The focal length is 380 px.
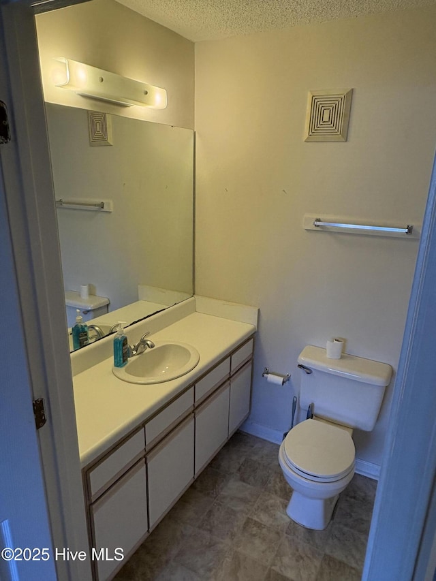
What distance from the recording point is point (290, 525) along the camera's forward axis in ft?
6.55

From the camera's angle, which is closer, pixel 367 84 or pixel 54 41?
pixel 54 41

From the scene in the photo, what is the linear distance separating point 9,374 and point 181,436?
1064 mm

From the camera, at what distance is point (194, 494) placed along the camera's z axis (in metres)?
2.17

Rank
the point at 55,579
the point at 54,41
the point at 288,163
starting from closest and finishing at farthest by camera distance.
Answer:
the point at 55,579 < the point at 54,41 < the point at 288,163

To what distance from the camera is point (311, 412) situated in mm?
2242

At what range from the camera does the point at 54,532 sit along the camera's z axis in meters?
1.14

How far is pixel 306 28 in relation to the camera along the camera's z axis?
190cm

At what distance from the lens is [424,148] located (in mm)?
1784

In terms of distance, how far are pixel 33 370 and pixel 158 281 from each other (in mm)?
1417

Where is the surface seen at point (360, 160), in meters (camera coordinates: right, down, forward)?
(0.73, -0.66, 1.93)

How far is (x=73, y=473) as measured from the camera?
117 centimetres

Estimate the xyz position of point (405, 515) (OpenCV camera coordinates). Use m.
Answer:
(0.29, 0.34, 0.57)

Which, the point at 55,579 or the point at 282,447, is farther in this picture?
the point at 282,447

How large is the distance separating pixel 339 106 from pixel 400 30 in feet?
1.25

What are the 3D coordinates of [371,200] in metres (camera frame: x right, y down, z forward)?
(0.79, -0.46, 1.94)

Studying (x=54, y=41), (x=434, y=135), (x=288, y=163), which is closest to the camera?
(x=54, y=41)

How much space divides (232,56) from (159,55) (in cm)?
41

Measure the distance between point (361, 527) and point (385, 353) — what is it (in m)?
0.92

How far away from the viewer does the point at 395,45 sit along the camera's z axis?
173 cm

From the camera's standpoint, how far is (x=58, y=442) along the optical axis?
1.09 m

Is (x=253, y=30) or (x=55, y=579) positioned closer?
(x=55, y=579)

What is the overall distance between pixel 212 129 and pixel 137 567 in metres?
2.35
